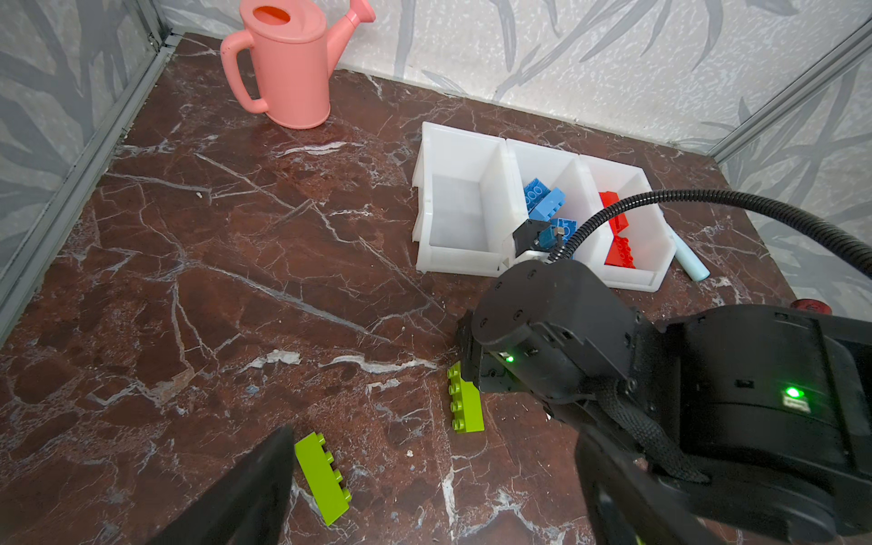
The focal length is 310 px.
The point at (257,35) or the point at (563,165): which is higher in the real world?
the point at (257,35)
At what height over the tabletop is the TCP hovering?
23.8 cm
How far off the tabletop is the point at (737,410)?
24.1 cm
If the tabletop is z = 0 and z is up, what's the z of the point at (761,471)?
23.9 cm
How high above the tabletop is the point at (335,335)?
0.0 cm
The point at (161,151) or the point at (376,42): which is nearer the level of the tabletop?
the point at (161,151)
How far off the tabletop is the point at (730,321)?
24.2 cm
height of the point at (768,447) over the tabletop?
24.7 cm
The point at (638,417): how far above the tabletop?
21.2 cm
